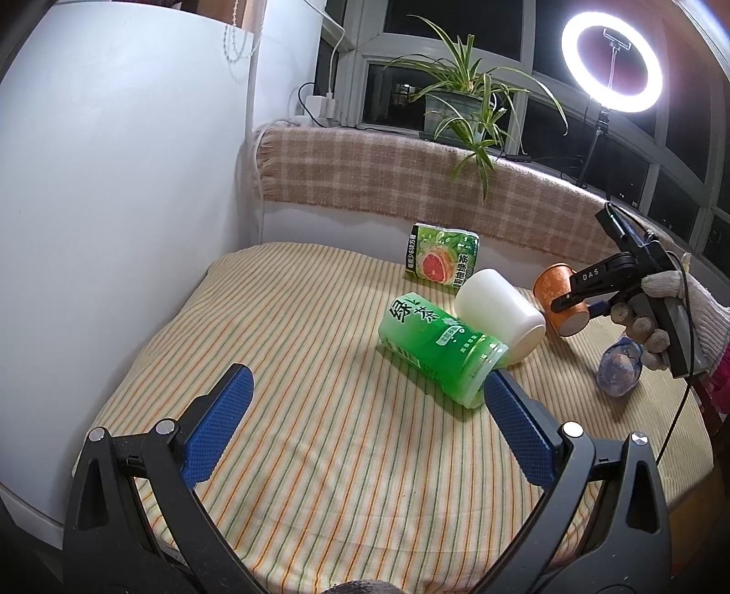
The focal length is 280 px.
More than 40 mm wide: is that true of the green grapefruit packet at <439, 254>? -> Yes
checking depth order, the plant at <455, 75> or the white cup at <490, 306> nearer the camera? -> That would be the white cup.
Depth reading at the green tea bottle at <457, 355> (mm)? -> Close to 215 mm.
